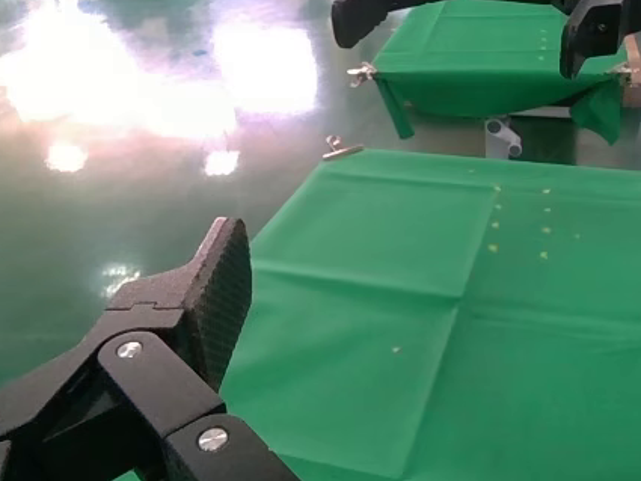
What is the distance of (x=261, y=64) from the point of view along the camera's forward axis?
3580 millimetres

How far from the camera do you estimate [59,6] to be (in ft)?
15.129

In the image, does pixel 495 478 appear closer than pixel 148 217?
Yes

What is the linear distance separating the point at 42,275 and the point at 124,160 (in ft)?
2.382

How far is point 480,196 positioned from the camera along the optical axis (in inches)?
40.61

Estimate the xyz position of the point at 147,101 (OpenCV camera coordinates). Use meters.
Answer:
(-0.818, -0.671, 3.265)

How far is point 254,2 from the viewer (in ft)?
14.697

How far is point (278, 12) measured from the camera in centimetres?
425.8

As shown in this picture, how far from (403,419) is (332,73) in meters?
2.923

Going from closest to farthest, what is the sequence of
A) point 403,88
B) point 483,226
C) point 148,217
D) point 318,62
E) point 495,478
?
point 495,478
point 483,226
point 403,88
point 148,217
point 318,62

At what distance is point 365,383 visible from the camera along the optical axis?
74.8 centimetres

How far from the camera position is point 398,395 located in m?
0.730

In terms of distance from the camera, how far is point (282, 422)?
71.7 centimetres

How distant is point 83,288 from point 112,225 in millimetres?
342

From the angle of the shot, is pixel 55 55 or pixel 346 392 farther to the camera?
pixel 55 55

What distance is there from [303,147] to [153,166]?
24.00 inches

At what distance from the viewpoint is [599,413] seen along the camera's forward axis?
2.199 feet

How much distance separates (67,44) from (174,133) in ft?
4.862

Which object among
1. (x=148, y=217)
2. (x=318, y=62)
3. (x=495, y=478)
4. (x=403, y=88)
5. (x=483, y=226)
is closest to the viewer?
(x=495, y=478)

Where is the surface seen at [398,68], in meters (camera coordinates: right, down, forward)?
(0.187, -0.407, 1.522)

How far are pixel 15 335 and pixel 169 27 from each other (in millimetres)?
2647

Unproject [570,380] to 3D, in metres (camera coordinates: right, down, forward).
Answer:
(0.280, 0.158, 0.712)

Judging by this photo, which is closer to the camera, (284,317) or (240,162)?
(284,317)
